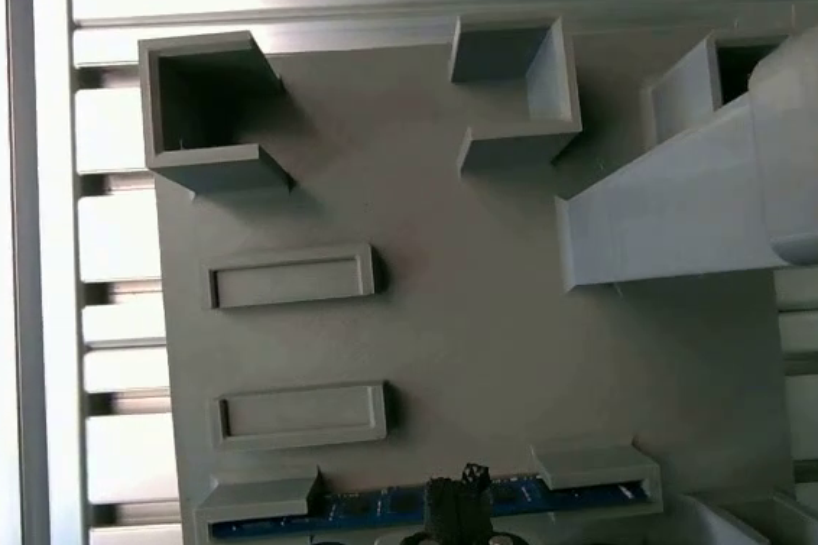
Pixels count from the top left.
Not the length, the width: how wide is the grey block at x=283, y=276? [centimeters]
1.7 centimeters
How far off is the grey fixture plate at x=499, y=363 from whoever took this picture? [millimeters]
201 millimeters
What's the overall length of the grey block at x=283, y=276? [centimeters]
5.6 centimeters
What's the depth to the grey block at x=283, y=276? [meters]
0.191 meters
